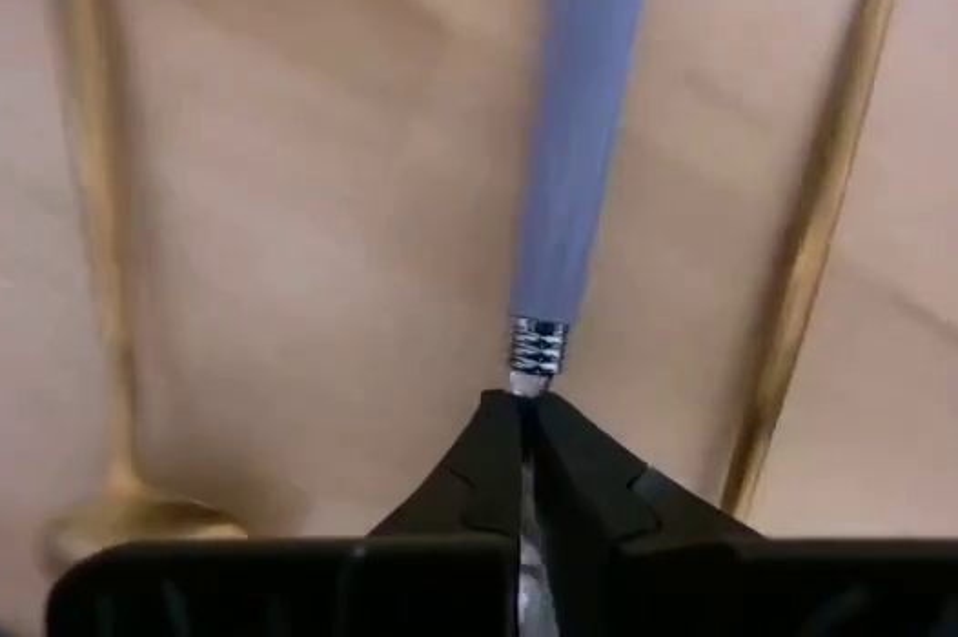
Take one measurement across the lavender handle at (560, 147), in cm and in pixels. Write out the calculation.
Physical size: about 1.5 cm
Edges: (532, 144), (611, 154)
Size in pixels = sqrt((611 - 532)^2 + (154 - 144)^2) = 80 px
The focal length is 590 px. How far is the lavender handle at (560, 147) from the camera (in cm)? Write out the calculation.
Depth = focal length * physical size / size in pixels = 590 * 1.5 / 80 = 11.1 cm
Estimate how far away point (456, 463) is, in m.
0.076
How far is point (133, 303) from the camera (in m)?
0.112
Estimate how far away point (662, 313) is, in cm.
11.5
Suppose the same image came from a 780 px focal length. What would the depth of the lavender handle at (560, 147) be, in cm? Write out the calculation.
Depth = focal length * physical size / size in pixels = 780 * 1.5 / 80 = 14.6 cm
